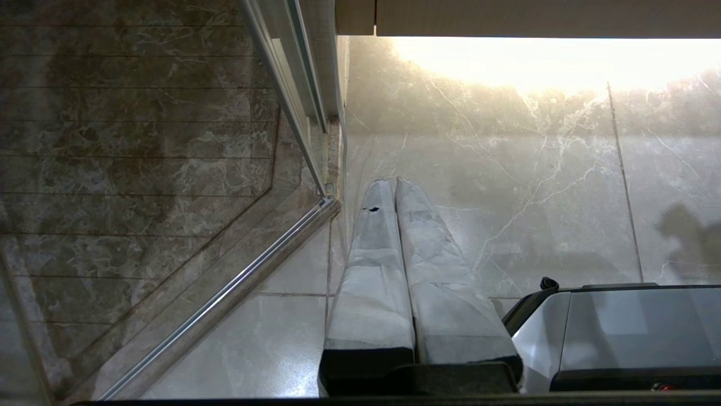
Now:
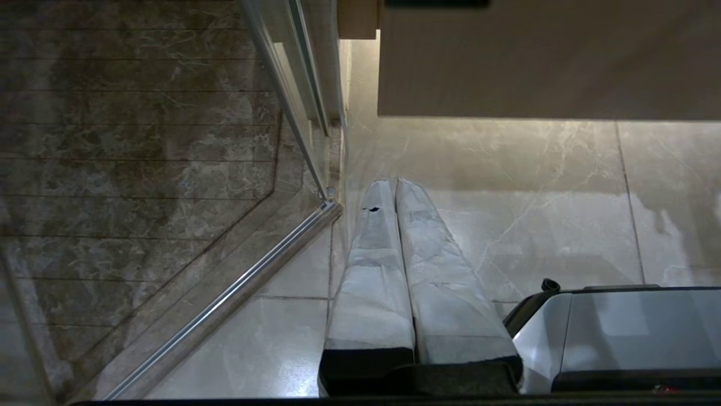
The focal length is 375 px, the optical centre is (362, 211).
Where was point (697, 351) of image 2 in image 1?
[694, 345]
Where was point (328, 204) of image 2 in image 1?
[326, 201]
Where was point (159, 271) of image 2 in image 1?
[157, 268]
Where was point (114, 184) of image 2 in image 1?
[112, 181]
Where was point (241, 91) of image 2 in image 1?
[239, 88]
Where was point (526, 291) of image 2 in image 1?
[525, 287]
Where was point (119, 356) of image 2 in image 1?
[117, 353]
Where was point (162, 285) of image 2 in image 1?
[160, 282]
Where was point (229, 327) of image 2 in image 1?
[228, 324]
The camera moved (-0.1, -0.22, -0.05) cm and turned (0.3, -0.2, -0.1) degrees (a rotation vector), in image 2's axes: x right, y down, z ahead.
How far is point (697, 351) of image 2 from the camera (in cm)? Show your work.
Same point in image 1: (694, 345)
Lens distortion: small
With the camera's turn undone = (694, 345) rotated by (-0.3, 0.2, 0.1) degrees = (697, 348)
Shift in y = 348 − 351 = -3 px, too small to triangulate
Depth ≈ 42.5 cm
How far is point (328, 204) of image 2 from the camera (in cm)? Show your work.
Same point in image 1: (326, 201)
Lens distortion: small
With the camera's turn undone = (326, 201) rotated by (-0.3, 0.2, 0.1) degrees = (327, 203)
Shift in x = 327 − 328 = -1 px, too small to triangulate
Depth ≈ 66.6 cm
